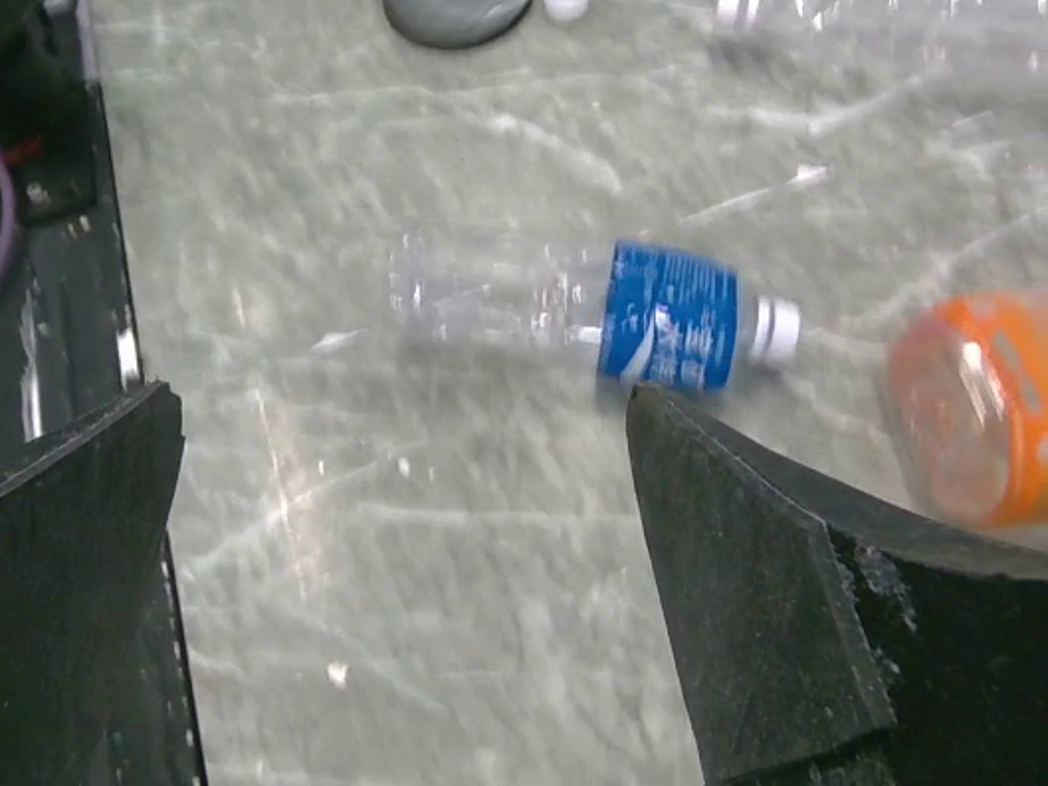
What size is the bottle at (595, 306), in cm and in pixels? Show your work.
True size ≈ 22.6 cm
Endpoints: (392, 275), (799, 337)
Size in pixels = √((799 − 392)² + (337 − 275)²) = 412 px
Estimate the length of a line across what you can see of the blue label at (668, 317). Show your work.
True size ≈ 6.2 cm
Endpoints: (607, 308), (736, 328)
Size in pixels = √((736 − 607)² + (328 − 308)²) = 131 px
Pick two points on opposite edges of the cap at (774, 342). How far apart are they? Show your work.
True size ≈ 3.3 cm
Endpoints: (771, 365), (782, 301)
Size in pixels = √((782 − 771)² + (365 − 301)²) = 65 px
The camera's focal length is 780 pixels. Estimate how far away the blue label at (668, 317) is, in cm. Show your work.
Distance = focal length × true size ÷ size in pixels = 780 × 6.2 ÷ 131 = 36.9 cm
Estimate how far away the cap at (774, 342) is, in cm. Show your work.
Distance = focal length × true size ÷ size in pixels = 780 × 3.3 ÷ 65 = 39.6 cm
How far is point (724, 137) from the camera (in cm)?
48.4
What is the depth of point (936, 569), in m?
0.060
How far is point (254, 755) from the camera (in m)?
0.369
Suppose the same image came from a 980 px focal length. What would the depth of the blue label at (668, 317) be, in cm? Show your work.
Distance = focal length × true size ÷ size in pixels = 980 × 6.2 ÷ 131 = 46.4 cm
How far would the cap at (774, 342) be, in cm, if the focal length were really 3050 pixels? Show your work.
Distance = focal length × true size ÷ size in pixels = 3050 × 3.3 ÷ 65 = 154.8 cm
